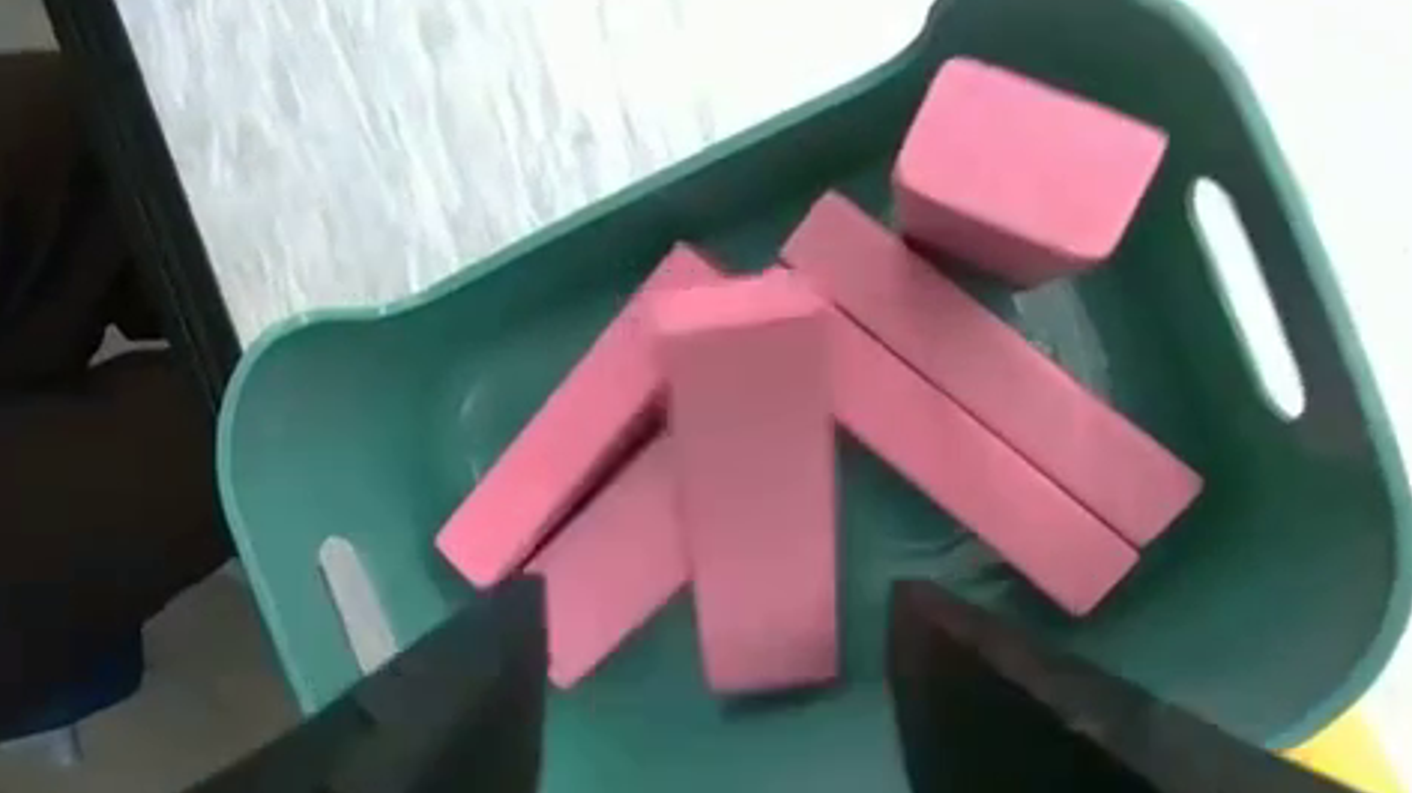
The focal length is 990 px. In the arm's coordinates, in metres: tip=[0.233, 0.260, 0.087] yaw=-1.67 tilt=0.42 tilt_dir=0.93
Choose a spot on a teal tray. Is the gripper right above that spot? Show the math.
Teal tray: pixel (1317, 558)
Going straight down, the gripper lands at: (832, 518)
Gap right in the image ≈ 0.065 m
Gap up in the image ≈ 0.003 m
Image right, in the arm's axes = (cos(yaw), sin(yaw)) = (cos(-1.67), sin(-1.67)) = (-0.099, -0.995)
Image up, in the arm's axes = (-sin(yaw), cos(yaw)) = (0.995, -0.099)
Move = gap right × image right + gap up × image up = 0.065 × (-0.099, -0.995) + 0.003 × (0.995, -0.099) = (-0.003, -0.065) m
Goal = tip + move = (0.233, 0.260) + (-0.003, -0.065) = (0.230, 0.195) m
Length of the move = √((-0.003)² + (-0.065)²) = 0.065 m
Lined up (within 0.02 m)? 0.065 ≥ 0.02, so no
